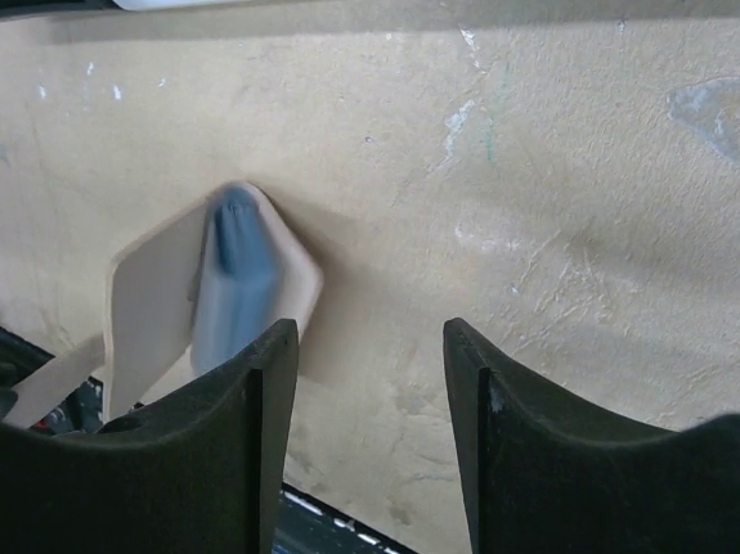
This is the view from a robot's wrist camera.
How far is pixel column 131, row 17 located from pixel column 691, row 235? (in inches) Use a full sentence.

The vector from pixel column 131, row 17 to pixel column 691, row 235 has a length of 9.9 inches.

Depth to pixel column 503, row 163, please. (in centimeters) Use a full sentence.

From the lens, pixel column 503, row 163 is about 17.2 centimeters away.

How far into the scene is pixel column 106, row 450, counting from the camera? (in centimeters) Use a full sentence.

The camera is separated from pixel column 106, row 450 by 4.5 centimeters.

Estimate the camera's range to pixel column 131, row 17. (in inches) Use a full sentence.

The distance between the lens and pixel column 131, row 17 is 9.3 inches.

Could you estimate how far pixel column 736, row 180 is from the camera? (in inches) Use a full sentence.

In this image, the depth of pixel column 736, row 180 is roughly 5.5 inches.

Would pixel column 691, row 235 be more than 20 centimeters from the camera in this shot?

Nope

